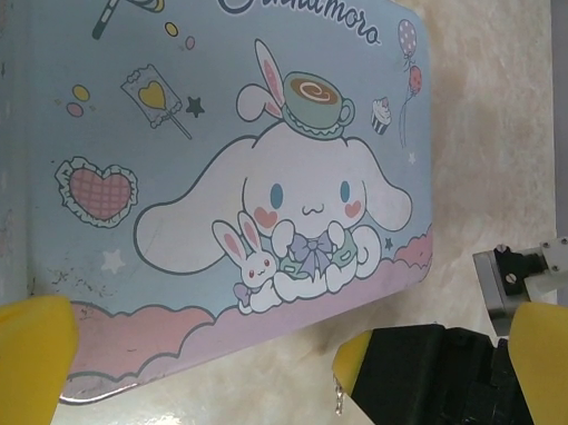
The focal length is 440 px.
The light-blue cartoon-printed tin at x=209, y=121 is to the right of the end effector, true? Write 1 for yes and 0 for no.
0

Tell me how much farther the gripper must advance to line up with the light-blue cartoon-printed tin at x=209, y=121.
5.0 centimetres more.

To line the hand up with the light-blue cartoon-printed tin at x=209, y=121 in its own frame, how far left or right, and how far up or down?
It's 2.4 centimetres left and 2.7 centimetres up in the gripper's frame.

